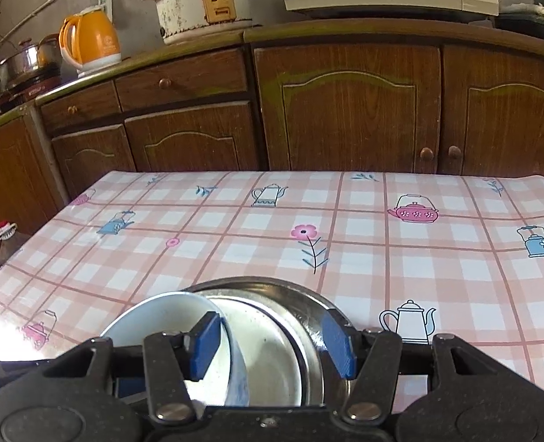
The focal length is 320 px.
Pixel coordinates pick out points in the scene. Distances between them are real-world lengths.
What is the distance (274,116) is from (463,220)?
19.00 inches

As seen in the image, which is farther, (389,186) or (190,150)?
(190,150)

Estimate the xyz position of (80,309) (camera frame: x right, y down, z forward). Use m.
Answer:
(-0.238, 0.107, 0.343)

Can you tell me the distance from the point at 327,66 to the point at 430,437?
27.44 inches

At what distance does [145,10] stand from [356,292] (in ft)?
4.51

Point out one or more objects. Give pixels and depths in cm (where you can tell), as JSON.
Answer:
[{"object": "orange kettle", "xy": [92, 41], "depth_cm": 84.3}, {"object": "steel plate", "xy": [302, 325]}]

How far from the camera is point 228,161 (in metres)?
0.83

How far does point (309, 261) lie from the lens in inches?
14.61

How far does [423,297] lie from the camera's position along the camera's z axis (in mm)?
298

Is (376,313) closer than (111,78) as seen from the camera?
Yes

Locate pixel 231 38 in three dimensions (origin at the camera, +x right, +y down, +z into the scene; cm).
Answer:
(-8.9, -41.4, 65.1)

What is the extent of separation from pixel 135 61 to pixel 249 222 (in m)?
0.61

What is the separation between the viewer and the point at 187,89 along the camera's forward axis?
0.75 m

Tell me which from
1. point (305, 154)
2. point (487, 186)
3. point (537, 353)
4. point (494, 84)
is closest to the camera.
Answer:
point (537, 353)

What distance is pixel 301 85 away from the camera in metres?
0.67

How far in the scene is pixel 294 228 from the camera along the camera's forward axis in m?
0.43

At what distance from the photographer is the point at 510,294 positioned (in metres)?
0.27

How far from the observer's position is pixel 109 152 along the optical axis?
904 millimetres
